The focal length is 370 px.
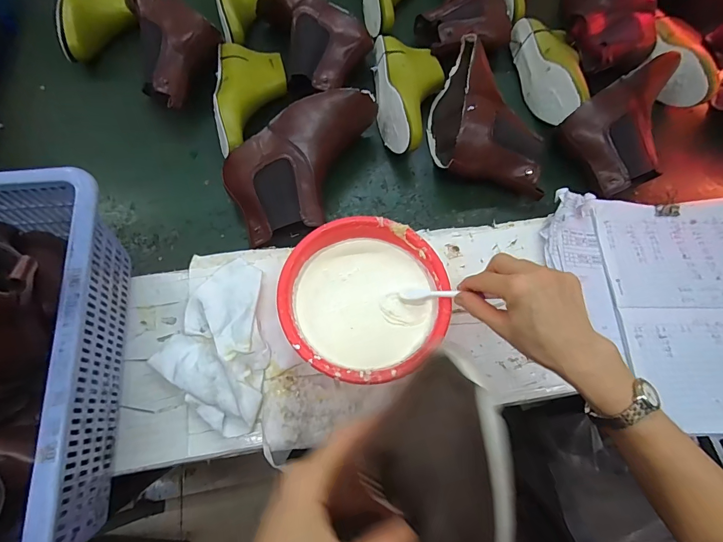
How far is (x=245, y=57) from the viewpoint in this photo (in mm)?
648

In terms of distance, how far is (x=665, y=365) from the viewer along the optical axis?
0.470m

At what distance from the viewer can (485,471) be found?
26.7 centimetres

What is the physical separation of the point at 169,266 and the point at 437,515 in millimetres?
465

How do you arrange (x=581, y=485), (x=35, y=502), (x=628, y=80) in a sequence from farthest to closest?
(x=581, y=485)
(x=628, y=80)
(x=35, y=502)

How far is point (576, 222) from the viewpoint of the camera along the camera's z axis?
0.532 metres

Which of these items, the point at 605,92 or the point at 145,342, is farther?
the point at 605,92

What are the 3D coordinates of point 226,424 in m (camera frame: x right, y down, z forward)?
(-0.152, 0.174, 0.414)

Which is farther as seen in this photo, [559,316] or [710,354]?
[710,354]

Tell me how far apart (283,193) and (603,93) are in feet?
1.661

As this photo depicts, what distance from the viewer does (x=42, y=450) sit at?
273 millimetres

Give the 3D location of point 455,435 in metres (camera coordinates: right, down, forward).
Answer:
(0.072, 0.125, 0.280)

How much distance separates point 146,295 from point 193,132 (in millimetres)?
322

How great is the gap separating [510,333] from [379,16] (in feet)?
2.094

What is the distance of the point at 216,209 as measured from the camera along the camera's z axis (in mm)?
582

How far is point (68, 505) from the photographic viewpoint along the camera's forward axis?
1.018 feet

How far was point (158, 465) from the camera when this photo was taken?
16.69 inches

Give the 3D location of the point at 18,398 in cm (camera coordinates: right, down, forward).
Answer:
(-30.3, 11.3, 32.4)

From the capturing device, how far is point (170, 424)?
426 mm

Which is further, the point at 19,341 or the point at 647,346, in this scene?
the point at 647,346

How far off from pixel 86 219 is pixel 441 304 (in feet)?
1.204

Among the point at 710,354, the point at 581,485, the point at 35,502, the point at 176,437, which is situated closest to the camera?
the point at 35,502

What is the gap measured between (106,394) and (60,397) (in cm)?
10.8
